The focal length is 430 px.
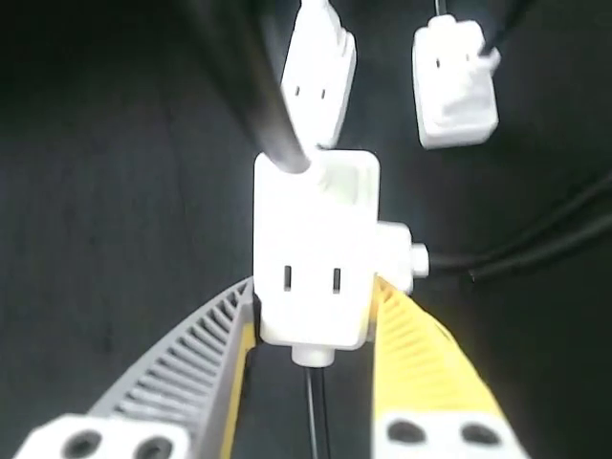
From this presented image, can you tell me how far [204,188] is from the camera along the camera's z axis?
8.49 inches

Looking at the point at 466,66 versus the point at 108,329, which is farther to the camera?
the point at 108,329

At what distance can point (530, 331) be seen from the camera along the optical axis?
18.1 cm

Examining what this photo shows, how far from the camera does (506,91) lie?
0.196 m

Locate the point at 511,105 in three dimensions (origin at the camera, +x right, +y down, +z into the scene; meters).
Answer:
(0.096, -0.053, 0.195)

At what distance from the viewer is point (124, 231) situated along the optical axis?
22.0 cm

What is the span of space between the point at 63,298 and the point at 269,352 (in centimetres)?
11.0

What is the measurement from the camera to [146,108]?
228 mm

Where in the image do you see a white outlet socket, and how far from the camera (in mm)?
(316, 239), 115 mm

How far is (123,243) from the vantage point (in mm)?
219

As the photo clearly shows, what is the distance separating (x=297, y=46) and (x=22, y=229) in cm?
17.1

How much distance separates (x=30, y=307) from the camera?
224 mm

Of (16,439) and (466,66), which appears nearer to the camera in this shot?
(466,66)

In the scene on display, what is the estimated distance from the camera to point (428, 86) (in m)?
0.180

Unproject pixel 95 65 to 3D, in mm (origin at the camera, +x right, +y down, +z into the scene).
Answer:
(-109, -86, 237)

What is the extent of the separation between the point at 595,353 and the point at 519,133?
9.6cm

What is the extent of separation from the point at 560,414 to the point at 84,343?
0.216 m

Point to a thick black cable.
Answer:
(258,105)

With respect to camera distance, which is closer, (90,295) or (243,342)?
(243,342)

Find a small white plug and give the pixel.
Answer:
(406, 258)
